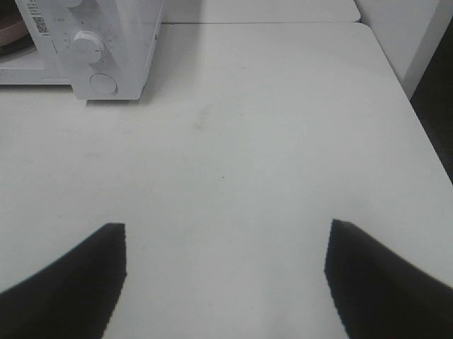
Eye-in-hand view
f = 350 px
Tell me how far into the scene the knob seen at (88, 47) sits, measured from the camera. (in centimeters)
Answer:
Roughly 43.3 centimeters.
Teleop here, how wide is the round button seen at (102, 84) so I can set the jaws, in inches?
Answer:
Roughly 1.4 inches.
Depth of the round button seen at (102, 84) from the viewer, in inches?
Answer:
Roughly 19.5 inches.
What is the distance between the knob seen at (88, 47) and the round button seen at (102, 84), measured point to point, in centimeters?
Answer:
Roughly 6.9 centimeters.
